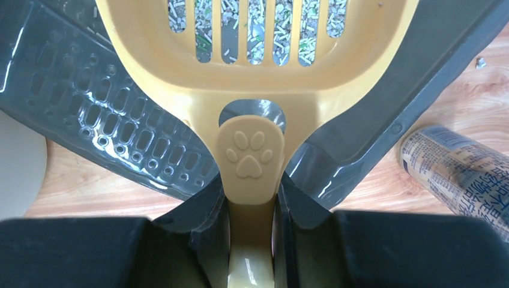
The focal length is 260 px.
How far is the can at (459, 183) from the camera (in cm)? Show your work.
Real size ≈ 5.2 cm
Endpoints: (447, 205), (481, 144)
Apparent size = √((481 − 447)² + (205 − 144)²) = 70 px
Distance = focal length × real size / apparent size = 260 × 5.2 / 70 = 19.3 cm
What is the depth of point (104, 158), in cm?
15.4
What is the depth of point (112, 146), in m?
0.153
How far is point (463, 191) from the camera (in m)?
0.172
